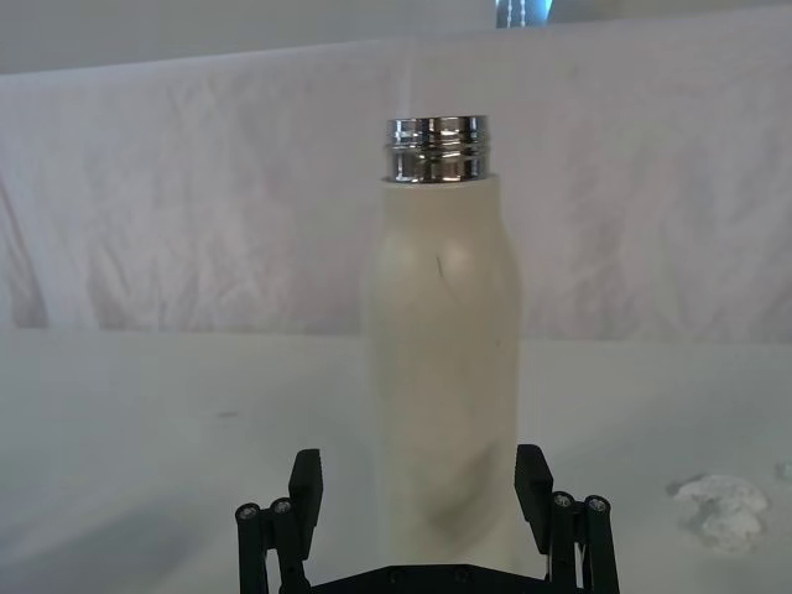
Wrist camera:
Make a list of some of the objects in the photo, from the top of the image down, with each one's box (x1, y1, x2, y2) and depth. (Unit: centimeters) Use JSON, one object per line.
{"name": "white cloth sheet", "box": [0, 7, 792, 342], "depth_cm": 49.9}
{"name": "cream metal bottle", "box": [366, 116, 521, 569], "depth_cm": 15.9}
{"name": "white cloth sheet", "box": [0, 330, 792, 594], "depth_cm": 36.5}

